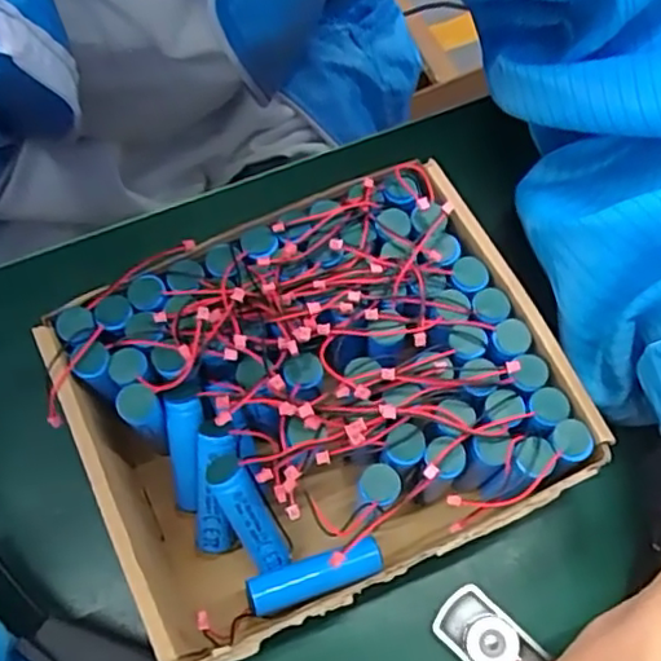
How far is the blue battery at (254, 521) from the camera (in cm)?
26.4
